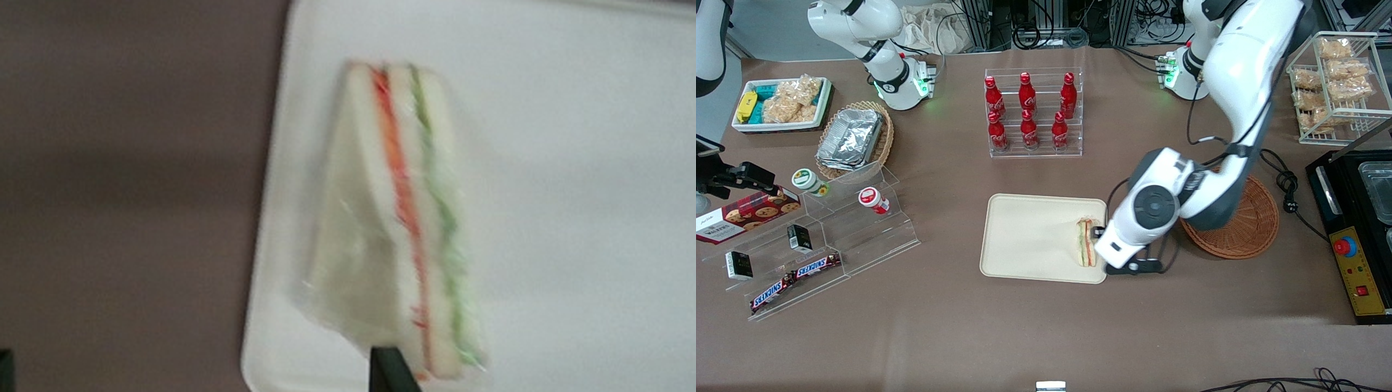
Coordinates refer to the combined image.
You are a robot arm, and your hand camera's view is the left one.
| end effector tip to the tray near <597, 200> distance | 26.5 centimetres |
